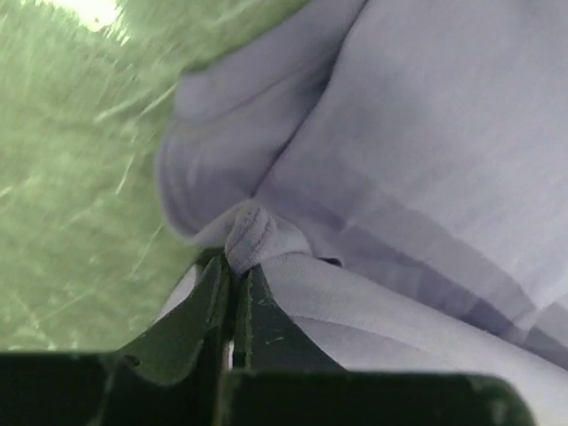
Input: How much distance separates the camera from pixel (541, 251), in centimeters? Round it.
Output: Estimated at 25 centimeters.
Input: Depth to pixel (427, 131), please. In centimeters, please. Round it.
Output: The depth is 20 centimeters.
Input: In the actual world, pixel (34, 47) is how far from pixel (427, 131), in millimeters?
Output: It comes to 150 millimeters.
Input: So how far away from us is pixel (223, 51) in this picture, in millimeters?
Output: It's about 174 millimeters away.
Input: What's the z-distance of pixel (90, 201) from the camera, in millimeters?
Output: It's about 205 millimeters away.
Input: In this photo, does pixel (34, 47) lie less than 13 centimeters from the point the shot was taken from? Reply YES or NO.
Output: NO
